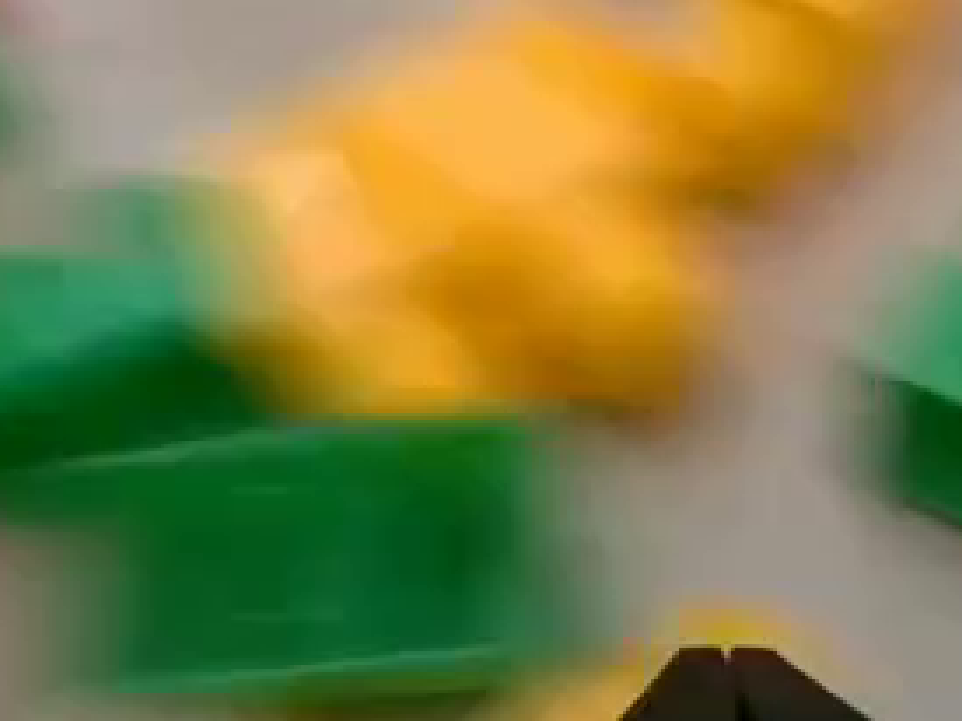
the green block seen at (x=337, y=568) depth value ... 14.6 cm
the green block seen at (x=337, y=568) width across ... 3.6 cm
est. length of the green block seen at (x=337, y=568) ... 5.9 cm
